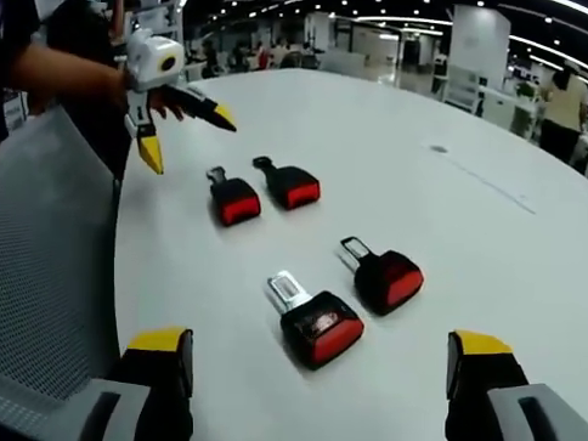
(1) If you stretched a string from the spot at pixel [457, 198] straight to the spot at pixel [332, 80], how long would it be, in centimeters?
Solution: 106.7cm
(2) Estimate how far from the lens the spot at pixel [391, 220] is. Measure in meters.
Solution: 0.303m
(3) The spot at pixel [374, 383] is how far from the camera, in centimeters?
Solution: 15.9cm
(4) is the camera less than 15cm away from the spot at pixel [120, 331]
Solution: No
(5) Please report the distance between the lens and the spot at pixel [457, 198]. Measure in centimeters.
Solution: 34.1cm
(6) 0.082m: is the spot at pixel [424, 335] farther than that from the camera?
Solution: Yes
